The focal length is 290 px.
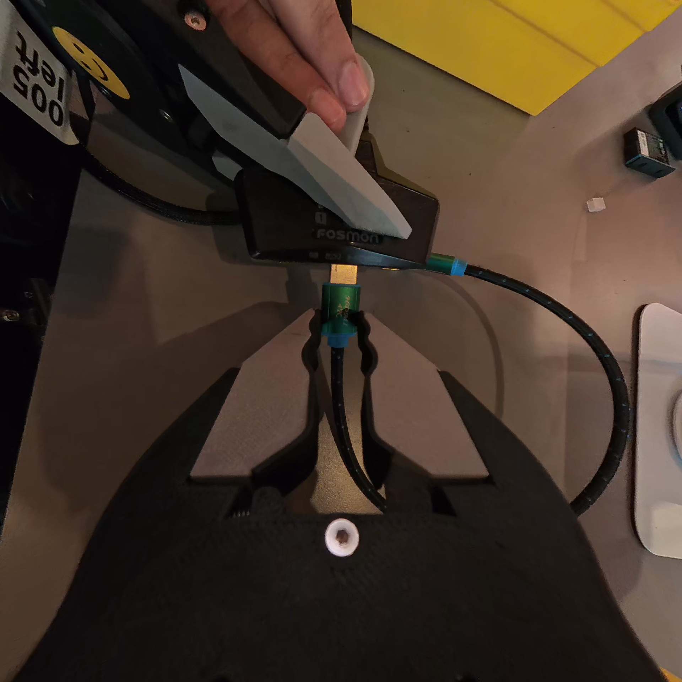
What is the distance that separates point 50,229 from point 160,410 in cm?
9.3

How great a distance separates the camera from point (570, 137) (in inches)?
11.03

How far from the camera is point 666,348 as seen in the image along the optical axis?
27.9 cm

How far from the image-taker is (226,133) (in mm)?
116

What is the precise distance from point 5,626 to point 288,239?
0.204 m

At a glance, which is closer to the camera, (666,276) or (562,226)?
(562,226)

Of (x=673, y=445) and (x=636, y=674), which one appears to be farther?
(x=673, y=445)

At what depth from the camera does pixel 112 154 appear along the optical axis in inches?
6.13

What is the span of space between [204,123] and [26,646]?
24.2cm

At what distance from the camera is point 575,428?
0.235m

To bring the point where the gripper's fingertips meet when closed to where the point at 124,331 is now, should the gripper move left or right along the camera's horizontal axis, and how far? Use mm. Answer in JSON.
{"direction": "left", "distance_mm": 111}

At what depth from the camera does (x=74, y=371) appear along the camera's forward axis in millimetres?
139

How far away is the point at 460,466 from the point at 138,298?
0.167m

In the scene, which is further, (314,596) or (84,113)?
(84,113)

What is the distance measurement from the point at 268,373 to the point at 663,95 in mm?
528

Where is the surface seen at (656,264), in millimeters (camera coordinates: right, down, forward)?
(329, -80, 298)

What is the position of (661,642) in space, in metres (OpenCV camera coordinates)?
(0.262, 0.247, 0.234)

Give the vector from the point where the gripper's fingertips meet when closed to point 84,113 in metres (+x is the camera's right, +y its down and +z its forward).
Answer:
(-0.137, -0.108, 0.001)

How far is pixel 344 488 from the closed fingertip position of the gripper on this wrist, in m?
0.105

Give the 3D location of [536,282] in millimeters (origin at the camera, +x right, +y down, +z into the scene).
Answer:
(166, -49, 242)

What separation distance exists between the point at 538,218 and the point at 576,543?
280mm

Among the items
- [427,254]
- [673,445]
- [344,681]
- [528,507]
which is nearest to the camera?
[344,681]

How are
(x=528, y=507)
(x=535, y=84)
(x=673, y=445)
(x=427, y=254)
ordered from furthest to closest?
1. (x=673, y=445)
2. (x=535, y=84)
3. (x=427, y=254)
4. (x=528, y=507)

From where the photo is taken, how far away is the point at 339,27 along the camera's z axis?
10.0 cm

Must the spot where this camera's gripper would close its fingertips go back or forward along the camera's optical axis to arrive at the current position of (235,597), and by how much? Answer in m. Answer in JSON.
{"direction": "back", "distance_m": 0.110}

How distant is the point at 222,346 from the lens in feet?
0.529

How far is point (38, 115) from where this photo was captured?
111 mm
